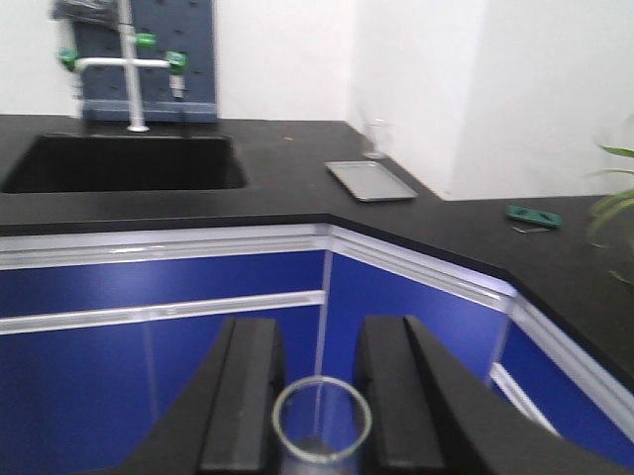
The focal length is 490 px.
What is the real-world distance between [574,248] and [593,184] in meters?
0.36

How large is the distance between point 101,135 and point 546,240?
114.4cm

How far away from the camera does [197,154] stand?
1437 mm

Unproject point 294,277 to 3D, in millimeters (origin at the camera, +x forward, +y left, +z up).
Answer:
(1108, 52, -125)

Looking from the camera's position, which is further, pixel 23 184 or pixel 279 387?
pixel 23 184

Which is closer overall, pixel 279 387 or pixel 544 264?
pixel 279 387

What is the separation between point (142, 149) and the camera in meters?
1.39

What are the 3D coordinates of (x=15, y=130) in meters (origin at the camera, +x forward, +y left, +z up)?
(1.323, 0.810, 0.248)

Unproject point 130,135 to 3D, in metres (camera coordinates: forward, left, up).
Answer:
(1.375, 0.524, 0.245)

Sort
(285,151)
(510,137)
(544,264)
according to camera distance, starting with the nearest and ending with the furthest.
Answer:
(544,264), (510,137), (285,151)

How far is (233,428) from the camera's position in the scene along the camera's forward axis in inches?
3.34

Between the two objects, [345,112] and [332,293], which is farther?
[345,112]

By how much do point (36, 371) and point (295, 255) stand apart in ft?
1.94

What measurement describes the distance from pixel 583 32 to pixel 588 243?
1.465 ft

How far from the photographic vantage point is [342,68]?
1.66 meters

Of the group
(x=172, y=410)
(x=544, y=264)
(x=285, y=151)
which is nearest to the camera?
(x=172, y=410)

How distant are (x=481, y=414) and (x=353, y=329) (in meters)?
1.06

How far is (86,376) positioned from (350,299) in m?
0.60

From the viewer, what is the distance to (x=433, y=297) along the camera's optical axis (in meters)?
1.00

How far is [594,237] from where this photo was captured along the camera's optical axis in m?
1.02

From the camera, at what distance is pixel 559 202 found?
1179mm

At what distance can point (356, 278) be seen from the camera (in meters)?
1.08

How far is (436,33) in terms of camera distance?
1131mm
